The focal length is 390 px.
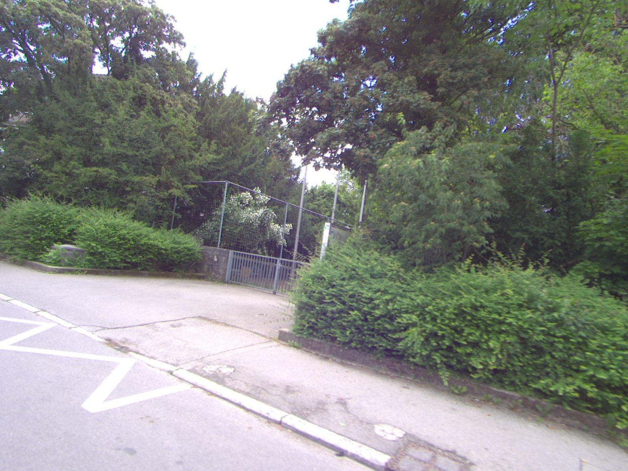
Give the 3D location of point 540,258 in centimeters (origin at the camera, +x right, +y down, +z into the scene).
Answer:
(420, 41, 730)

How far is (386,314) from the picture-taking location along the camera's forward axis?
517cm

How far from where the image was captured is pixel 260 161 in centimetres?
2099

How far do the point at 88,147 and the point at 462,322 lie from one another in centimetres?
1297

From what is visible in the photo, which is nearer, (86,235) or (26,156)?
(86,235)

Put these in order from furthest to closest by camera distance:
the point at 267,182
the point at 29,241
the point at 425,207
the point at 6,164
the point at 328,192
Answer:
the point at 328,192 → the point at 267,182 → the point at 6,164 → the point at 29,241 → the point at 425,207

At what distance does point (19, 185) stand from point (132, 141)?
12.8ft

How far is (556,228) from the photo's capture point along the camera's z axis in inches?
256

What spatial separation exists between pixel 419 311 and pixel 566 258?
3549 millimetres

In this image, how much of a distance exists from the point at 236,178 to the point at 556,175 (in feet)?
48.3

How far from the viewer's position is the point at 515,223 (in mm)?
6761

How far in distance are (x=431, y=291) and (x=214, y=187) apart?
559 inches

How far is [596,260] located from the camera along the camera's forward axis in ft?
21.5

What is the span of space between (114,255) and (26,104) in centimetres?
866

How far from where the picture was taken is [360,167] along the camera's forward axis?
7.46 metres

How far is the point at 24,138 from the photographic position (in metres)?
12.2

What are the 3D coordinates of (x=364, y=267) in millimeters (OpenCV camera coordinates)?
(716, 429, 5470)

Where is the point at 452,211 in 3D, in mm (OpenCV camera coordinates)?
(1922, -314, 5445)

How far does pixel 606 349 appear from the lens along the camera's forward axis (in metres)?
4.00

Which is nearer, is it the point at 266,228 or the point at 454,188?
the point at 454,188

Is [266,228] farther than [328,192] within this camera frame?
No

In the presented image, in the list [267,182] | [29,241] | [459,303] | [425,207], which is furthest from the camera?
[267,182]

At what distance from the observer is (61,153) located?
12382 millimetres
